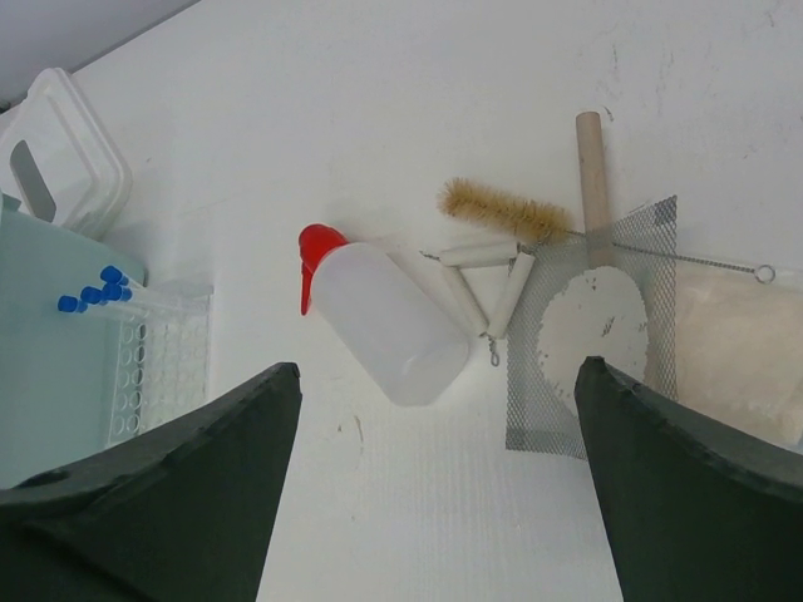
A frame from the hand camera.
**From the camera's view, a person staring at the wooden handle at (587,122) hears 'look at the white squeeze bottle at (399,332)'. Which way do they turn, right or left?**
left

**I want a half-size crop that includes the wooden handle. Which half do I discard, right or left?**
left

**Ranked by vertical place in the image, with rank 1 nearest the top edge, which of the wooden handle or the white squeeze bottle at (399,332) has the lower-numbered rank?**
the wooden handle

